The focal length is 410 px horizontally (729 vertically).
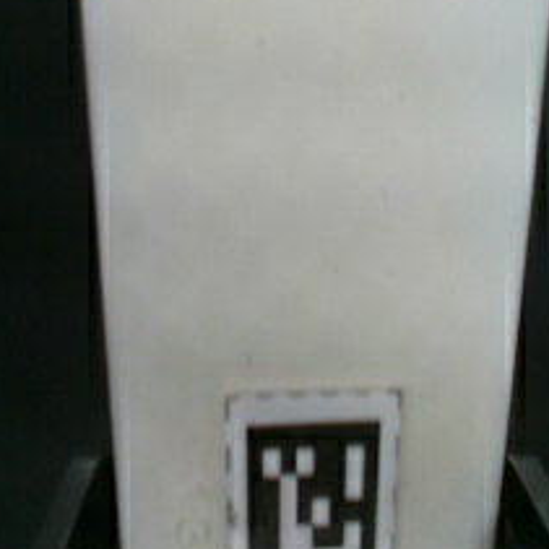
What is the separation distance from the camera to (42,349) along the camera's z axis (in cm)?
23.4

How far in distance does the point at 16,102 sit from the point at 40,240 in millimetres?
41

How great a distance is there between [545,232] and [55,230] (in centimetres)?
28.1

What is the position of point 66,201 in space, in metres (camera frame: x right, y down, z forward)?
(-0.111, -0.022, 0.223)

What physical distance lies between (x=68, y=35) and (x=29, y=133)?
3.6 centimetres

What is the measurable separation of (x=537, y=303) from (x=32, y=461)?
308 millimetres

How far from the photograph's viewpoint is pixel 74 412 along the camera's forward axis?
241mm

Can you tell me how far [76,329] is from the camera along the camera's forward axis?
0.233 m

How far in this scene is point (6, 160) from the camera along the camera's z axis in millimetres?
217

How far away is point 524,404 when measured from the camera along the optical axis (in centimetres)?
26.2

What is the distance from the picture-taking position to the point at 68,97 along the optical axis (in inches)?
8.45

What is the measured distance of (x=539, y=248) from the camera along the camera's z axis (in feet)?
0.810

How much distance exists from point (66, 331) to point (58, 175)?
49 mm

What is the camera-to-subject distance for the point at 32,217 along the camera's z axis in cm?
22.2

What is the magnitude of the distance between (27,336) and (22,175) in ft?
0.167

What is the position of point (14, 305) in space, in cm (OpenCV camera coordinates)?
(-14.3, 1.0, 22.9)

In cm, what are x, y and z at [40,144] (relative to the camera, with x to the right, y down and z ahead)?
(-12.2, -3.8, 21.7)

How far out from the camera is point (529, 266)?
248 mm
